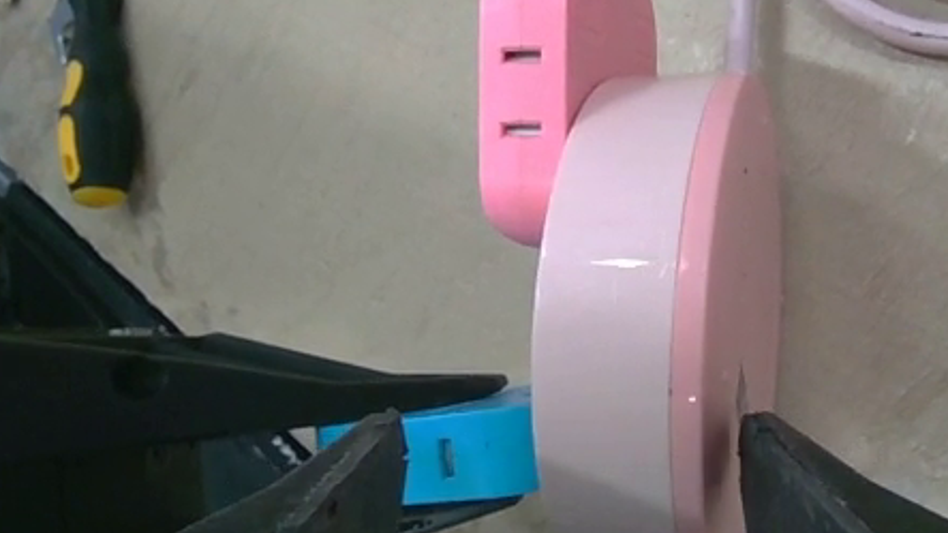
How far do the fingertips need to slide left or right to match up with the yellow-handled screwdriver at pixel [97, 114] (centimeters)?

left: 19.9

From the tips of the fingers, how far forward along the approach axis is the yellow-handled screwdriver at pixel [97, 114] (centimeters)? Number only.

22.3

